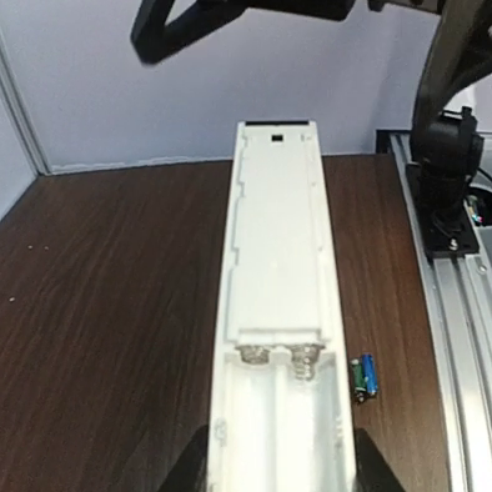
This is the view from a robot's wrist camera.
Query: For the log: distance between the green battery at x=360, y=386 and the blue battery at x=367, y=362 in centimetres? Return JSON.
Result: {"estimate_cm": 2.6}
